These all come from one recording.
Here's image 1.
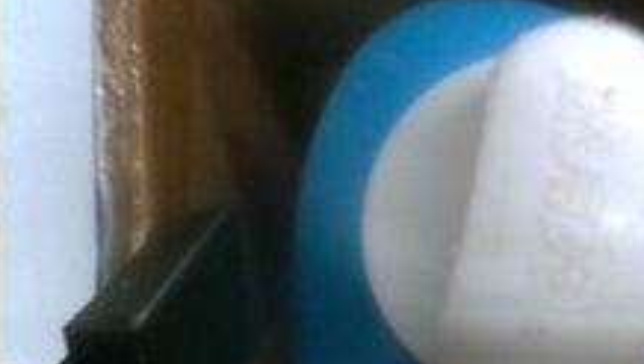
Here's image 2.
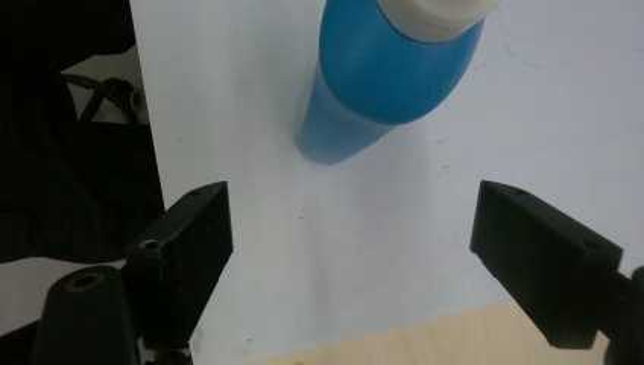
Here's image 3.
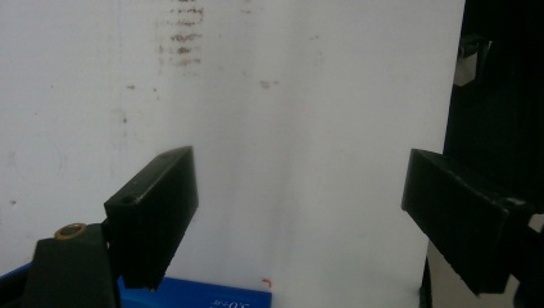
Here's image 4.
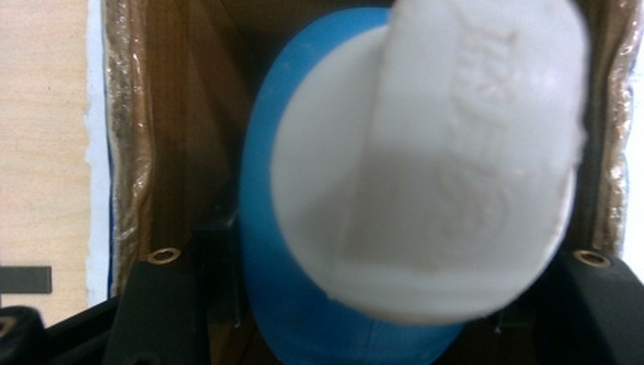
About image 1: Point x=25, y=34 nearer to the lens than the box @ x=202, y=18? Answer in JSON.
{"answer": false}
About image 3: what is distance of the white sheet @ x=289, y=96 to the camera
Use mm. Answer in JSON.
{"answer_mm": 249}
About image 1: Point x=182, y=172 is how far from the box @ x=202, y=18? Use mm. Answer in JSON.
{"answer_mm": 41}
